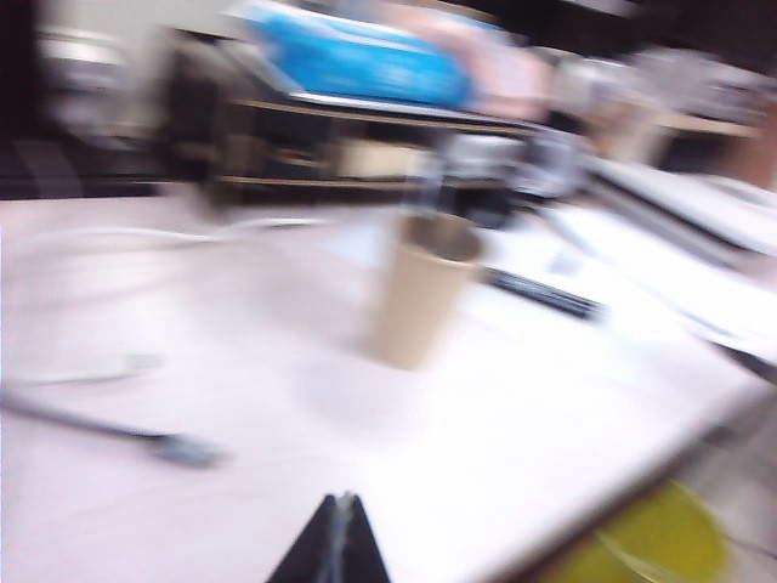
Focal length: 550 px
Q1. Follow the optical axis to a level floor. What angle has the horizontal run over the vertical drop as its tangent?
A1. 60°

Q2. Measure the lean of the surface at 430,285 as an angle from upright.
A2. 7°

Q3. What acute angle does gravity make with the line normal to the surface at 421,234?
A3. 74°

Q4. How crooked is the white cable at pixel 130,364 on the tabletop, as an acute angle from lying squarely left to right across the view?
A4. 31°

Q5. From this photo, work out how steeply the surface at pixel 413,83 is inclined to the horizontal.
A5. 89°

